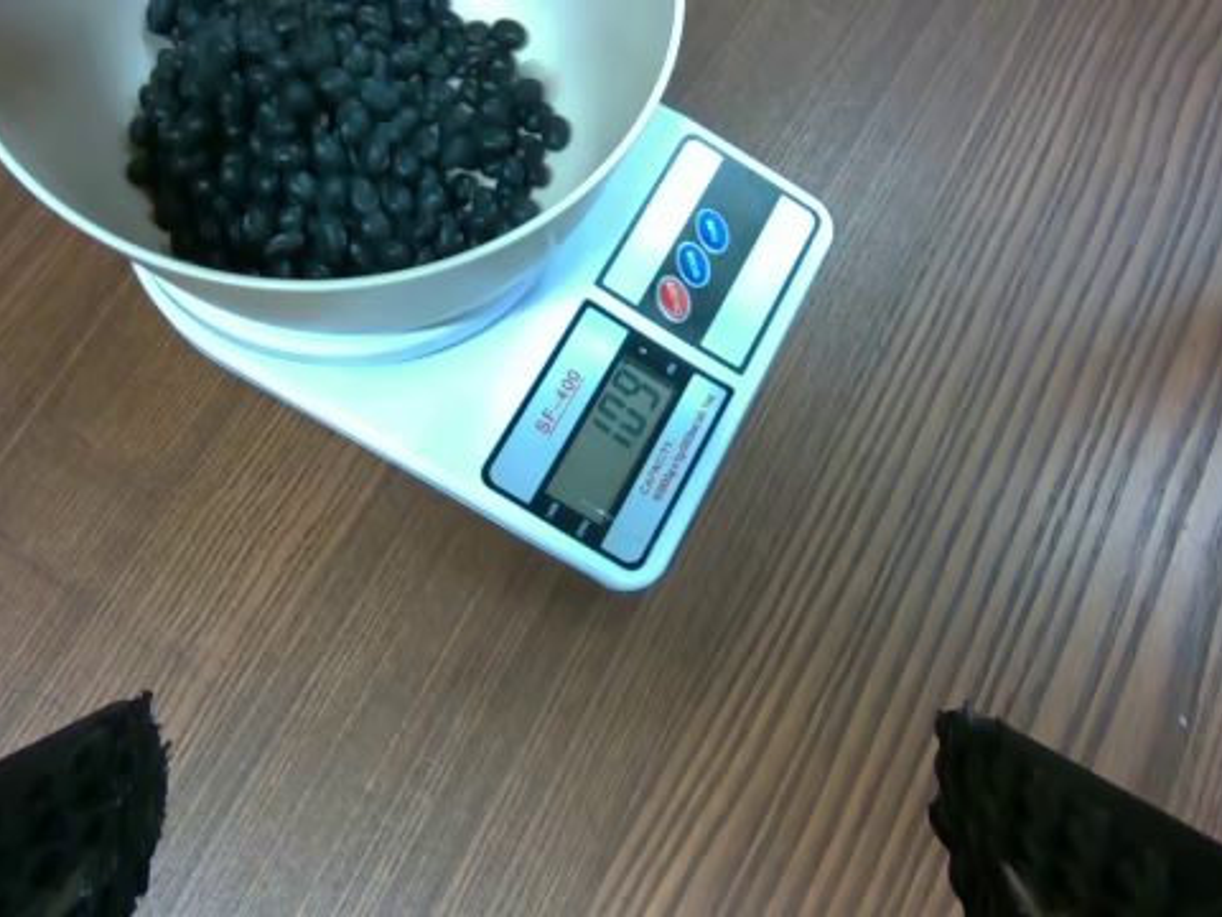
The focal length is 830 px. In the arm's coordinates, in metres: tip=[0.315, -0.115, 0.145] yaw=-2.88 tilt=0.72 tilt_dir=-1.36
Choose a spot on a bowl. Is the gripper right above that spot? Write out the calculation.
Bowl: pixel (47, 54)
Where the gripper would land: (538, 709)
Offset right in the picture ≈ -0.128 m
Offset up in the picture ≈ 0.157 m
Picture right, in the arm's axes = (cos(yaw), sin(yaw)) = (cos(-2.88), sin(-2.88)) = (-0.966, -0.259)
Picture up, in the arm's axes = (-sin(yaw), cos(yaw)) = (0.259, -0.966)
Move = offset right * picture right + offset up * picture up = -0.128 * (-0.966, -0.259) + 0.157 * (0.259, -0.966) = (0.164, -0.119) m
Target = tip + move = (0.315, -0.115) + (0.164, -0.119) = (0.479, -0.234) m
Distance to move = sqrt(0.164^2 + (-0.119)^2) = 0.203 m
Lined up (within 0.02 m)? 0.203 >= 0.02, so no
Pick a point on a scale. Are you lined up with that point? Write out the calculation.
Scale: pixel (556, 406)
Where the gripper would land: (538, 709)
Offset right in the picture ≈ 0.002 m
Offset up in the picture ≈ 0.090 m
Picture right, in the arm's axes = (cos(yaw), sin(yaw)) = (cos(-2.88), sin(-2.88)) = (-0.966, -0.259)
Picture up, in the arm's axes = (-sin(yaw), cos(yaw)) = (0.259, -0.966)
Move = offset right * picture right + offset up * picture up = 0.002 * (-0.966, -0.259) + 0.090 * (0.259, -0.966) = (0.021, -0.087) m
Target = tip + move = (0.315, -0.115) + (0.021, -0.087) = (0.336, -0.202) m
Distance to move = sqrt(0.021^2 + (-0.087)^2) = 0.089 m
Lined up (within 0.02 m)? 0.089 >= 0.02, so no
